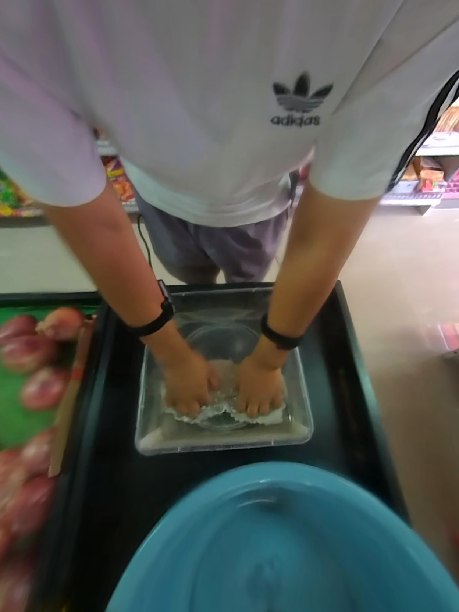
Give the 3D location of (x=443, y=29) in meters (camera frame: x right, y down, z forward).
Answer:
(0.131, -0.169, 0.146)

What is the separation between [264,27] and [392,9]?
0.08 metres

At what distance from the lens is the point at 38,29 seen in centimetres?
15.4

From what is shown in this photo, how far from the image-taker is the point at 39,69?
0.17 metres

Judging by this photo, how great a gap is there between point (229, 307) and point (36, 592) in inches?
22.94

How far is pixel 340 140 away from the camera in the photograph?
20.8 cm

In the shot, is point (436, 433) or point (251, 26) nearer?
point (251, 26)

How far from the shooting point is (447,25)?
144 millimetres

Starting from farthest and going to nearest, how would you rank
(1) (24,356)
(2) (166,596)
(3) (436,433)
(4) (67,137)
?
(3) (436,433)
(1) (24,356)
(2) (166,596)
(4) (67,137)

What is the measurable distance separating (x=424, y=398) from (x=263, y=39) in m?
1.76

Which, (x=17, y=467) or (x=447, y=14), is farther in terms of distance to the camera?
(x=17, y=467)

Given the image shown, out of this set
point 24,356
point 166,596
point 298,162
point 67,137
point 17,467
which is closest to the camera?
point 67,137

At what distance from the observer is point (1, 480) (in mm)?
426

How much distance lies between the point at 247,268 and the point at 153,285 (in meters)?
0.35

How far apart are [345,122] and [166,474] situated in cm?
67.4

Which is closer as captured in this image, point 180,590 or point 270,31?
point 270,31

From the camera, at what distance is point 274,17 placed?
0.16 meters

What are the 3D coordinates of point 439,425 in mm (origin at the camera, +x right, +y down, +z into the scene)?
(1091, 622, 1243)

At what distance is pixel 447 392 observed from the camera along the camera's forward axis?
50.07 inches

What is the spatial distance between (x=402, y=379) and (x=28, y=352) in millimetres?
1872

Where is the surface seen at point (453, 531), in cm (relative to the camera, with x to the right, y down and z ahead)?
(97.4, 97.9, 104.1)

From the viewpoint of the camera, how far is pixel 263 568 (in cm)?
43.3

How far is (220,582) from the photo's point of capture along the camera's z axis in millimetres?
425
